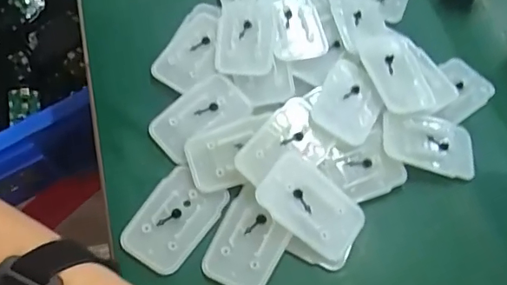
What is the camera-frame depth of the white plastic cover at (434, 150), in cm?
35.2
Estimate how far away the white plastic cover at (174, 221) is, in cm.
32.3
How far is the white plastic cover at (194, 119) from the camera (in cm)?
35.5
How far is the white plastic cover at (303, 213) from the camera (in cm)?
32.1
